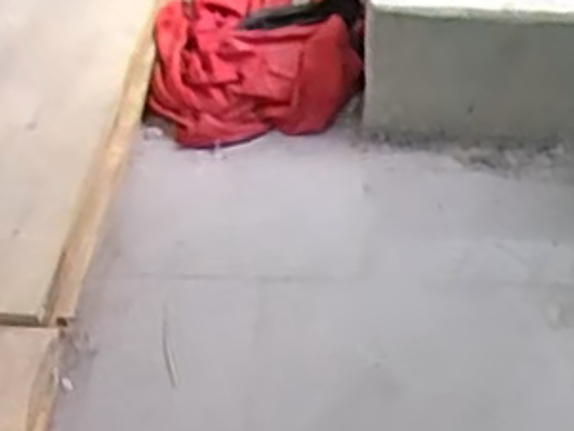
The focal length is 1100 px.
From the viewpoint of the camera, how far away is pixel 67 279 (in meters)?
1.03

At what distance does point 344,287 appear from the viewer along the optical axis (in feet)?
3.70

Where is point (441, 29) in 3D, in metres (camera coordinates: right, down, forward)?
(0.166, -0.200, 1.169)

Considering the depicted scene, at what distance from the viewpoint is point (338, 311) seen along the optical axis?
1123mm

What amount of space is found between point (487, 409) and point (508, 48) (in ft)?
1.29

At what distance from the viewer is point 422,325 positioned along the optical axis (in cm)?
110.5

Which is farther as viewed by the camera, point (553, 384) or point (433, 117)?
point (433, 117)

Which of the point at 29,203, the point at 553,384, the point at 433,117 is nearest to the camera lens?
the point at 553,384

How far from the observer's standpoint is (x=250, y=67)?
4.226 ft

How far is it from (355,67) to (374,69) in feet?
0.27

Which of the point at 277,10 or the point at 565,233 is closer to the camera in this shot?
the point at 565,233

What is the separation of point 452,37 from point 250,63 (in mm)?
249

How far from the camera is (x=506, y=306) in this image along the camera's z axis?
109.4 centimetres

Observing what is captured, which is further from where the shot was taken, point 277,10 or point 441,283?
point 277,10

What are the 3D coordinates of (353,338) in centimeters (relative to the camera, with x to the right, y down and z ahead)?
(6.8, 12.5, 111.5)

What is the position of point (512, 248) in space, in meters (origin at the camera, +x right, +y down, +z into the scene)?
(0.250, 0.037, 1.208)

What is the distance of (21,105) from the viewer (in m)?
1.19

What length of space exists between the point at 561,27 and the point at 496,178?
183 mm

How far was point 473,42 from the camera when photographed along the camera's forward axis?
3.859 feet

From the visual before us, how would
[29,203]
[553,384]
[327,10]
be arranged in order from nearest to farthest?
[553,384] → [29,203] → [327,10]

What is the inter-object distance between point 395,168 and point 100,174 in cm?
33.4

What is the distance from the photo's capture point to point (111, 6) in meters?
1.25

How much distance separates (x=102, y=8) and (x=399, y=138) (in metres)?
0.38
